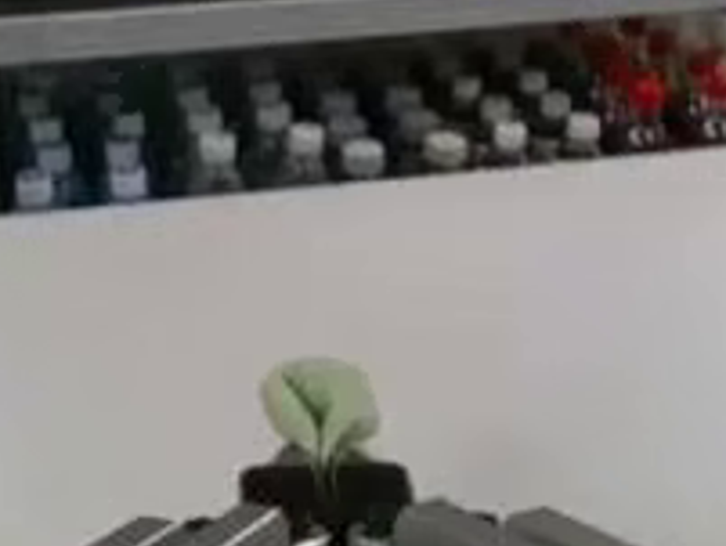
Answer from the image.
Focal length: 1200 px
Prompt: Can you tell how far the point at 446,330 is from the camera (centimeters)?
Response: 42.1cm

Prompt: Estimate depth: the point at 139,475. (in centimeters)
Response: 34.6cm

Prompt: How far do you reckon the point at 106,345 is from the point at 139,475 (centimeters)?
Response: 7.2cm

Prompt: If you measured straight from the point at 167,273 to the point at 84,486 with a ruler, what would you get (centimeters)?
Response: 12.5cm

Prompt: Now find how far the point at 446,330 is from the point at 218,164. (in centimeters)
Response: 65.5cm

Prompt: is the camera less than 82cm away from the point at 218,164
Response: No

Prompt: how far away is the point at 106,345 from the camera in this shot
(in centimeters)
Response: 40.5cm

